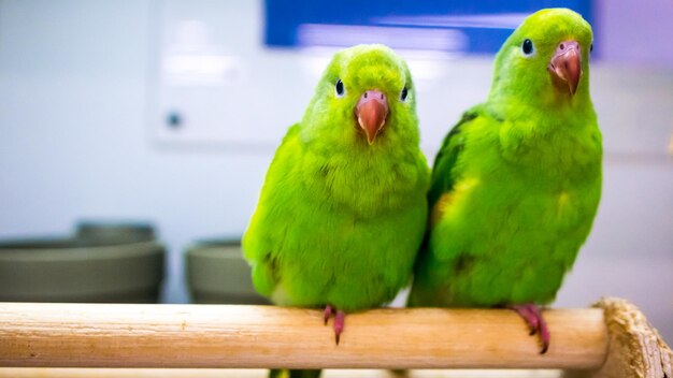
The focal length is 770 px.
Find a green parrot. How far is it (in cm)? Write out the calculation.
Pixel: (515, 179)
Edges: (476, 305), (567, 12)
Apparent size = √((567 − 476)² + (305 − 12)²) = 307 px
Physical size ≈ 11.5 cm
Distance from the camera = focal length × physical size ÷ apparent size = 770 × 11.5 ÷ 307 = 28.8 cm
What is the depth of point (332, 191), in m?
0.276
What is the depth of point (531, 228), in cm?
28.6
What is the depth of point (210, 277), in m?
0.412
